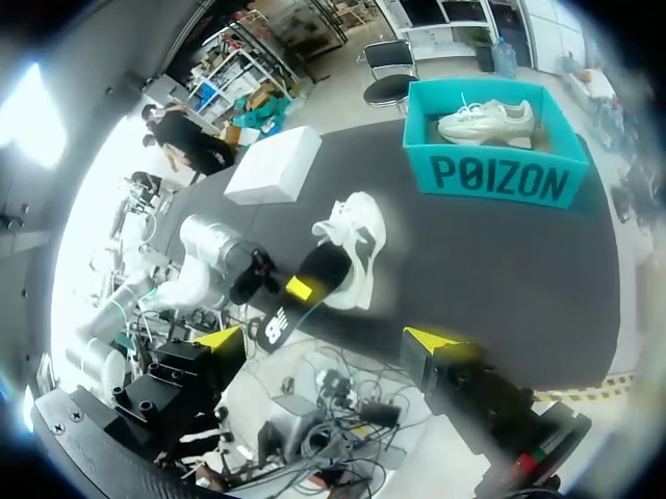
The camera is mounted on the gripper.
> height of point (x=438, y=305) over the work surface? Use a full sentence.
Point (x=438, y=305) is 0.0 centimetres above the work surface.
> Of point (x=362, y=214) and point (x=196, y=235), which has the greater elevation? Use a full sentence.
Of point (x=362, y=214) and point (x=196, y=235), point (x=196, y=235) is higher.
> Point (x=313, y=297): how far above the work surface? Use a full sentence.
Measured up from the work surface, point (x=313, y=297) is at 15.4 centimetres.
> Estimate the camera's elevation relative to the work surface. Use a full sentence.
The lens's height over the work surface is 45.4 centimetres.
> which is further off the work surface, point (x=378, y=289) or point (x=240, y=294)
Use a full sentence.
The one that's higher is point (x=240, y=294).
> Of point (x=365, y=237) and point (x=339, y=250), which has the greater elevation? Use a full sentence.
The one that's higher is point (x=339, y=250).
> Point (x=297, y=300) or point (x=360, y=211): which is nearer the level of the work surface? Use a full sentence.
Of point (x=297, y=300) and point (x=360, y=211), point (x=360, y=211) is lower.
